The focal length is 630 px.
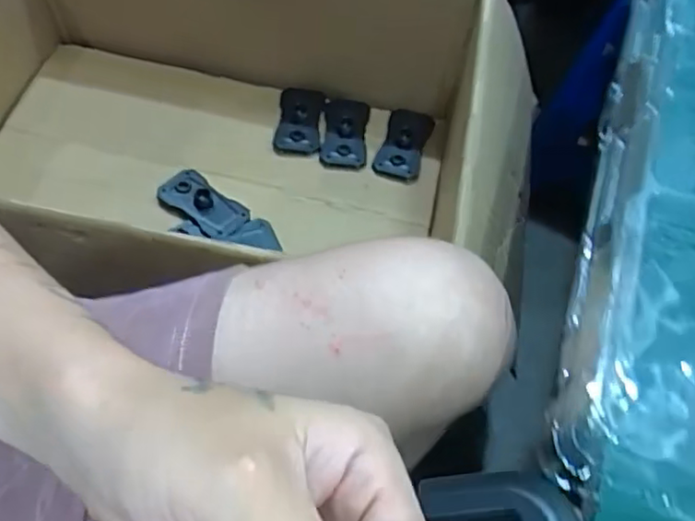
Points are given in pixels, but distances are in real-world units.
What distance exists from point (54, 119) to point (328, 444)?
79.1 centimetres

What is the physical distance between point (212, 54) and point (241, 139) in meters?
0.164

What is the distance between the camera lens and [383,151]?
0.808m

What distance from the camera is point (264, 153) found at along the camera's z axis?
0.808 meters

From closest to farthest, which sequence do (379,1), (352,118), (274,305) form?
(274,305) → (379,1) → (352,118)

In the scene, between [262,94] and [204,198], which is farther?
[262,94]

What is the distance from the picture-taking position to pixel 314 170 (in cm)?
80.2

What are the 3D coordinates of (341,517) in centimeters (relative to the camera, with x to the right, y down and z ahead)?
(-0.2, 6.9, 16.8)

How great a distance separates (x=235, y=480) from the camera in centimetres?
14.6

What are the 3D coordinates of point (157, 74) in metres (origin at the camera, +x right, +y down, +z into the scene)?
(-0.259, -0.254, 0.859)

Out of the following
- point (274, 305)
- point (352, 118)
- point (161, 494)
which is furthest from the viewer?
point (352, 118)

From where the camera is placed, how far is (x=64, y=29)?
898 mm

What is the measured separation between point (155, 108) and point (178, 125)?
0.046m

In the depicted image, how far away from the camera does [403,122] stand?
81.7 cm

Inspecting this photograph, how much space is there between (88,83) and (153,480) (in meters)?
0.820

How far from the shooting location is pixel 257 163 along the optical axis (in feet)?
2.625

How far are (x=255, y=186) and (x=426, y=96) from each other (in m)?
0.271

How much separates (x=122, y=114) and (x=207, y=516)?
77.3 cm

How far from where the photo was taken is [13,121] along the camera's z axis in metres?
0.819

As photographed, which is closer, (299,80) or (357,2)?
(357,2)

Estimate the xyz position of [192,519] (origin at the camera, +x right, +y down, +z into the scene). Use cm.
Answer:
(-3.6, 6.0, 14.7)

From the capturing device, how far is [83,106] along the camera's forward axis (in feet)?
2.729
